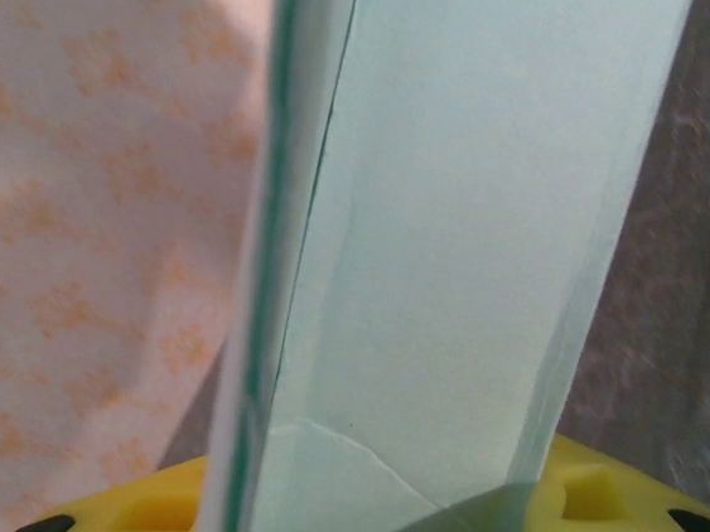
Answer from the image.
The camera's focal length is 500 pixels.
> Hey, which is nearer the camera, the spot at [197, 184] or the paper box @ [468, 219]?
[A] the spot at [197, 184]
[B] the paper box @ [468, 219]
B
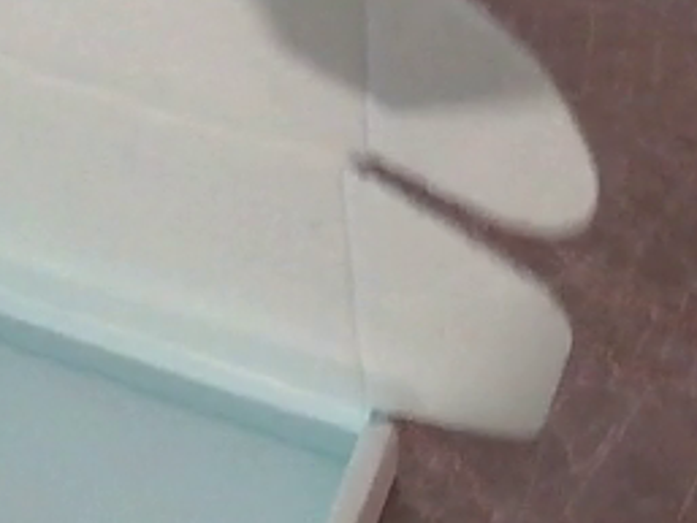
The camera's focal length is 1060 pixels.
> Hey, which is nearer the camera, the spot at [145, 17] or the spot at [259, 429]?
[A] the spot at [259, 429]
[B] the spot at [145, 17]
B
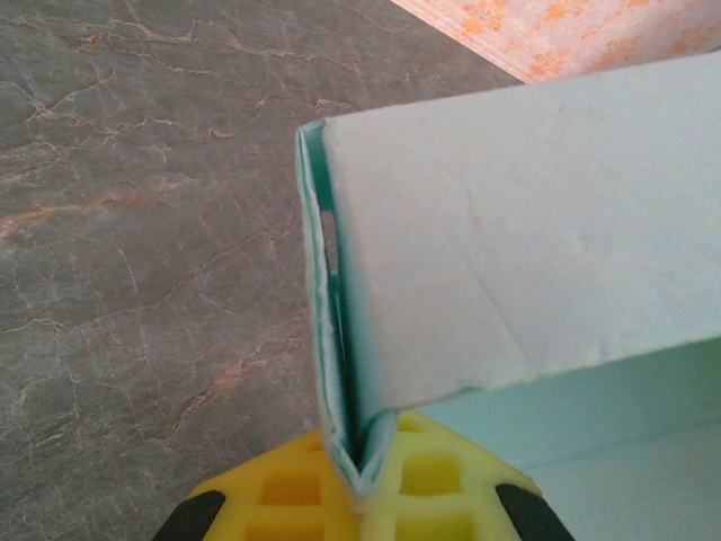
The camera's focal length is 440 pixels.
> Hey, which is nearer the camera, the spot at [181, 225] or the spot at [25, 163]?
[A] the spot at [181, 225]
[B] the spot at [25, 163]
B
